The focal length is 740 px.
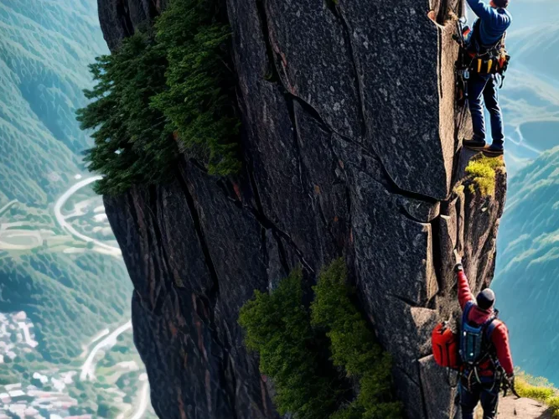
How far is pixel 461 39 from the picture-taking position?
1846cm

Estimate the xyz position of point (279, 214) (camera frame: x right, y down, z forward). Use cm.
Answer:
(0, 15, 2487)

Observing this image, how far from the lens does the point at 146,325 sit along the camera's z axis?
38839 millimetres

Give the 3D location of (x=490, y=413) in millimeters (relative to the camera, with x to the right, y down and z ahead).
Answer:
(5617, 5429, 19659)

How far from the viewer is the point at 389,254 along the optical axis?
20.0 metres

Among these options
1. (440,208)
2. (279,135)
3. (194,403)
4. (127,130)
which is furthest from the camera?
(194,403)

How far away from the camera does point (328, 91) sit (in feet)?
66.0

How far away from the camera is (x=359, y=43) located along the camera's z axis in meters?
18.7

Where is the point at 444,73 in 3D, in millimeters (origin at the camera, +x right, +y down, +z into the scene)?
(4038, -3331, 18110)

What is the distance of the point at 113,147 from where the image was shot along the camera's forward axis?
97.7ft

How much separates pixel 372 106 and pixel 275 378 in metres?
10.1

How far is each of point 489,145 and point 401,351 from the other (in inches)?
246

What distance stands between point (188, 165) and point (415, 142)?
1180 cm

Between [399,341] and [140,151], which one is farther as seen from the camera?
[140,151]

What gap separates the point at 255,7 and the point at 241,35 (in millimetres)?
1483

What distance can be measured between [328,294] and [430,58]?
7914 millimetres

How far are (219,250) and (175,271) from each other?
4086mm

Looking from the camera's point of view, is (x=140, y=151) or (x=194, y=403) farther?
(x=194, y=403)

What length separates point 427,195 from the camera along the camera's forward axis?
62.6 ft

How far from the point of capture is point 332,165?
21.2 metres

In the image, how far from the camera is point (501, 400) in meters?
24.1

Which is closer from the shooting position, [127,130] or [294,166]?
[294,166]

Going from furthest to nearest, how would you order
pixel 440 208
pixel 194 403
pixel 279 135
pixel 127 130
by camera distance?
pixel 194 403, pixel 127 130, pixel 279 135, pixel 440 208
